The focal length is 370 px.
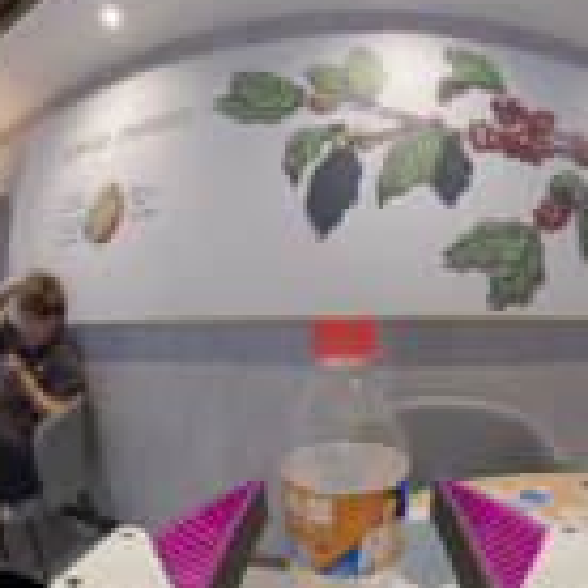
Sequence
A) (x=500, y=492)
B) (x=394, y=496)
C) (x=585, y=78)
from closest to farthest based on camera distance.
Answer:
(x=394, y=496) < (x=500, y=492) < (x=585, y=78)

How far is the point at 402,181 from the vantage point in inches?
47.86

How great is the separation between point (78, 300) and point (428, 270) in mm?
1430

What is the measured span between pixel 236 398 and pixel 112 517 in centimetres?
99.7

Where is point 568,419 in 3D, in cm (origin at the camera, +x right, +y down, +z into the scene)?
(103.1, 45.2, 107.0)

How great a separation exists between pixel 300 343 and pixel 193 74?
1286 millimetres

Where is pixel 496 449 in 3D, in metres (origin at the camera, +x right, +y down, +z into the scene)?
(0.585, 0.446, 0.905)

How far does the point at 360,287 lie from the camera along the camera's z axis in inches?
48.02

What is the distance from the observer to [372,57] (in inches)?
50.27

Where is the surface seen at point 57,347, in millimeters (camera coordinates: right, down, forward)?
(-1031, 184, 1350)

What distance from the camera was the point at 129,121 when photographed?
4.832 feet

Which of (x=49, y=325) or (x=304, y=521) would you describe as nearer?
(x=304, y=521)

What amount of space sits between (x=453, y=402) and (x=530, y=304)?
45.6 cm

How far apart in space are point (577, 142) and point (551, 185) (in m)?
0.287

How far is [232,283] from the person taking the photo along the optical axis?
4.293 feet

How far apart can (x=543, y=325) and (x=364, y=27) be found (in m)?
1.452

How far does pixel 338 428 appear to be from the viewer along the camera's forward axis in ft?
0.486

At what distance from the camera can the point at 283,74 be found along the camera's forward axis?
1340 mm

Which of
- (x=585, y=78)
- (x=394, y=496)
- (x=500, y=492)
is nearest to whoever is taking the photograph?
(x=394, y=496)

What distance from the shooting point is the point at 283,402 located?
1.291m

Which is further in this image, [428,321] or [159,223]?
[159,223]

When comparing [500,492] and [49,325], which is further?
[49,325]

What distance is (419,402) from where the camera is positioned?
41.30 inches
